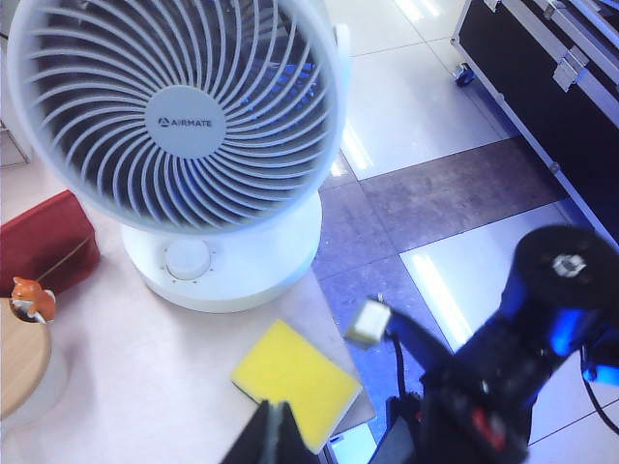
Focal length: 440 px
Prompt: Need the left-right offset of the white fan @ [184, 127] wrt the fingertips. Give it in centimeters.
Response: 7.2 cm to the left, roughly.

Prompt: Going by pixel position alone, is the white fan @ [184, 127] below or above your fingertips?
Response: In the image, the white fan @ [184, 127] is above the fingertips.

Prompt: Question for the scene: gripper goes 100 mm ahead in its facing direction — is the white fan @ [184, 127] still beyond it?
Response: yep

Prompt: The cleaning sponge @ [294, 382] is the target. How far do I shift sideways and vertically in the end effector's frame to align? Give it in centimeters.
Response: The gripper should go 1.3 cm to the left and 22.5 cm down.

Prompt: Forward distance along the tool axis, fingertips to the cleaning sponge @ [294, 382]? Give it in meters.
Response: About 0.212 m.

